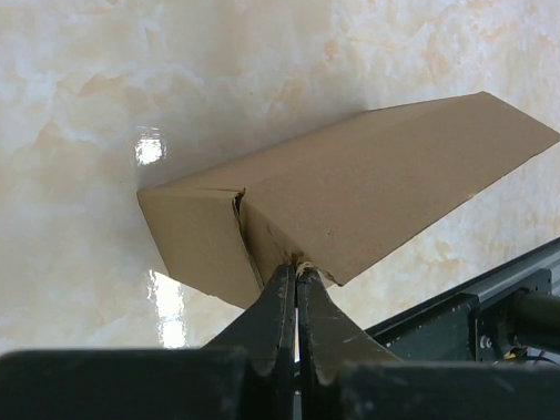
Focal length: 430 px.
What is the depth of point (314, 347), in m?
0.079
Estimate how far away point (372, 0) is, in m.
0.315
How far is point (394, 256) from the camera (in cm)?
35.8
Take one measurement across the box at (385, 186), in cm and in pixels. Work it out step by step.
True size ≈ 21.1 cm
Edges: (165, 264), (550, 129)
Size in the image = √((550 - 165)² + (264 - 129)²) = 408 px
